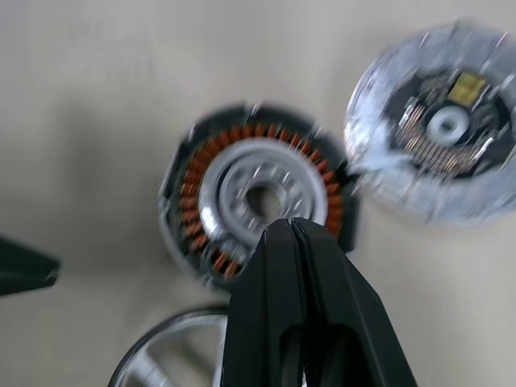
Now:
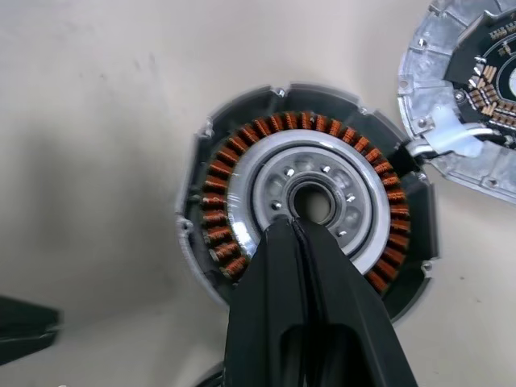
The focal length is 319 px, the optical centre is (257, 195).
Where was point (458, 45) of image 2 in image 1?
[398, 86]
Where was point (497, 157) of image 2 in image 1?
[412, 179]
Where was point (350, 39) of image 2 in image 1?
[324, 60]
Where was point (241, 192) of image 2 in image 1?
[212, 184]
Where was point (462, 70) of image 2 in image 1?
[399, 106]
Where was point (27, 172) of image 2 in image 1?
[37, 147]
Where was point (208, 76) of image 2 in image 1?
[197, 80]
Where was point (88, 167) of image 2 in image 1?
[89, 148]
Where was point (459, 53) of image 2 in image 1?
[398, 92]
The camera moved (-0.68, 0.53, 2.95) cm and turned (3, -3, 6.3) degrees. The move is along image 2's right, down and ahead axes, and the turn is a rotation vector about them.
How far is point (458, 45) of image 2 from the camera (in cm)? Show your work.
In image 1: (398, 86)
Lens distortion: small
Without the rotation = (398, 86) rotated by (-3, 3, -6.3) degrees = (404, 86)
Shift in x = 404 − 458 = -54 px
Pixels from centre = 404 − 257 = 147 px
Depth = (focal length × move right − pixels from centre × move ahead) ÷ shift = (319 × (-0.68) − 147 × 2.95) ÷ (-54) = (-216.92 − 433.65) ÷ (-54) = -650.57 ÷ (-54) = 12.0 cm
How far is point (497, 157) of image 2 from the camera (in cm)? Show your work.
In image 1: (412, 179)
Lens distortion: small
Without the rotation = (412, 179) rotated by (-3, 3, -6.3) degrees = (431, 177)
Shift in x = 431 − 497 = -66 px
Pixels from centre = 431 − 257 = 174 px
Depth = (focal length × move right − pixels from centre × move ahead) ÷ shift = (319 × (-0.68) − 174 × 2.95) ÷ (-66) = (-216.92 − 513.3) ÷ (-66) = -730.22 ÷ (-66) = 11.1 cm
